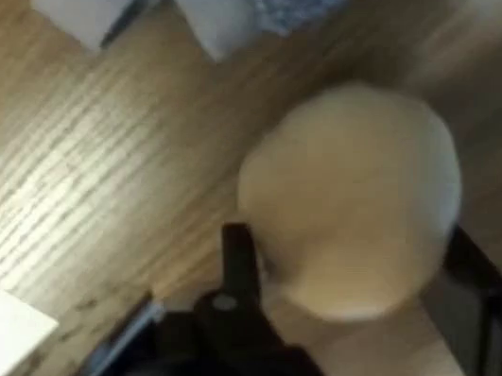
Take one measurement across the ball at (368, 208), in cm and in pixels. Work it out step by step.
Physical size ≈ 5.0 cm
Endpoints: (241, 164), (450, 237)
Size in the image = sqrt((450 - 241)^2 + (237 - 164)^2) = 221 px
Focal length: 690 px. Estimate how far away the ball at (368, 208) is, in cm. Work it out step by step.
Distance = focal length * physical size / size in the image = 690 * 5.0 / 221 = 15.6 cm
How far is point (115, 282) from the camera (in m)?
0.213
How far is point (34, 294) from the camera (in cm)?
21.8
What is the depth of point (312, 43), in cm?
15.8
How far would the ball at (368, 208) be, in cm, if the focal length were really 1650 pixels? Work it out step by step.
Distance = focal length * physical size / size in the image = 1650 * 5.0 / 221 = 37.3 cm
